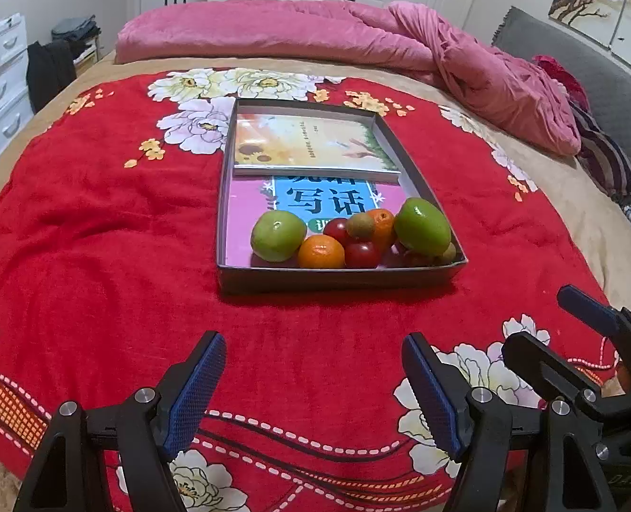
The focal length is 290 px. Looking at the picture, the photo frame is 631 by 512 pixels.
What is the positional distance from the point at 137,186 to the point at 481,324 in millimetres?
384

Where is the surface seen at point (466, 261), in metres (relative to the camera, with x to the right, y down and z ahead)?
(0.145, 0.005, 0.254)

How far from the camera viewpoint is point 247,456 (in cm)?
15.8

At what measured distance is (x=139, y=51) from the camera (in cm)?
52.7

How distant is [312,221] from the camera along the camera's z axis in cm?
29.0

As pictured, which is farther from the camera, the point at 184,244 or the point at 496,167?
the point at 496,167

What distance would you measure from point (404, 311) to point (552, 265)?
0.279 m

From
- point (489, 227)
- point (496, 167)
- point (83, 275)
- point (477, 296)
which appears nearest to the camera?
point (83, 275)

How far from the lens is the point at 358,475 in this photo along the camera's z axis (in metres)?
0.165

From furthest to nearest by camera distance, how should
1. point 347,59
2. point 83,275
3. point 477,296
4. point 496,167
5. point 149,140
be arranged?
point 347,59 → point 496,167 → point 149,140 → point 477,296 → point 83,275

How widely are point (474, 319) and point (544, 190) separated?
1.462 ft

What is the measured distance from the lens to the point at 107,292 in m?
0.197

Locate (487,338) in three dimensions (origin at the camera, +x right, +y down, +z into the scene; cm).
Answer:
(16.5, 7.9, 23.9)

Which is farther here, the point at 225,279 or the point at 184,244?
the point at 184,244

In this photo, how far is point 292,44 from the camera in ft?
1.991

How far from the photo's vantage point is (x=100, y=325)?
181 mm

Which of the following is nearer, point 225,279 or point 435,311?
point 225,279

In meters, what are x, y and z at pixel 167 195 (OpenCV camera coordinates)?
(-0.155, -0.064, 0.275)

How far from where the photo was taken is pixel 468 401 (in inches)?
2.74

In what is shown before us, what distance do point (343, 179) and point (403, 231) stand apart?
0.129 meters

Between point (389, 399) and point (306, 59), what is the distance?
783mm

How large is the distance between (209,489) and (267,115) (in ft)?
1.453

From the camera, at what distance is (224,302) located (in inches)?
8.69
